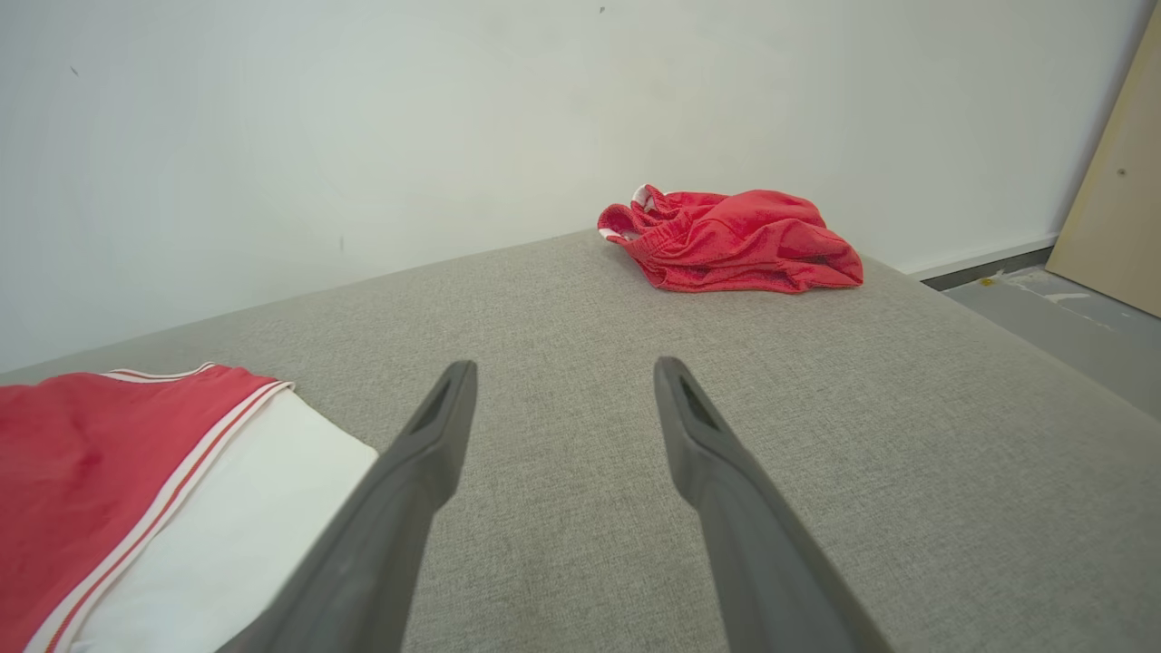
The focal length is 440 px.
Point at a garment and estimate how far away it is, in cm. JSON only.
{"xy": [747, 241], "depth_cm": 30.3}
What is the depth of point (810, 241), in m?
0.31
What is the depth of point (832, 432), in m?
0.21
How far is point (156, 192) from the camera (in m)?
0.50
